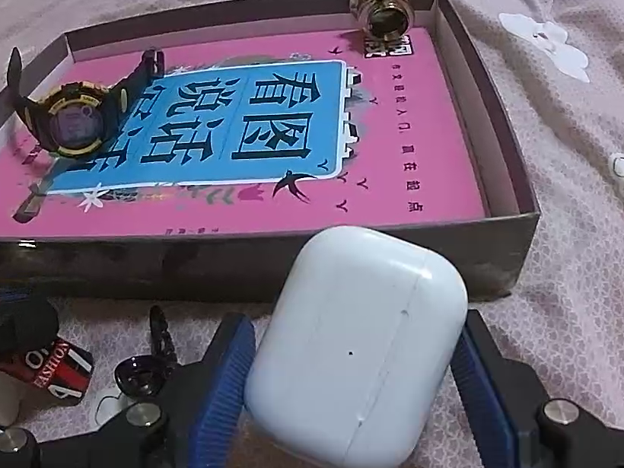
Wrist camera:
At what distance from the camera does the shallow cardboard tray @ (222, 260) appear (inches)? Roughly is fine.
about 6 in
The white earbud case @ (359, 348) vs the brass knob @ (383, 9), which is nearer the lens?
the white earbud case
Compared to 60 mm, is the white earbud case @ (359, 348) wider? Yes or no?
no
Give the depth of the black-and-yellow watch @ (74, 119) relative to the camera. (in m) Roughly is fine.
about 0.21 m
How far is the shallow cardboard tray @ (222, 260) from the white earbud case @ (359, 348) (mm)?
about 70 mm
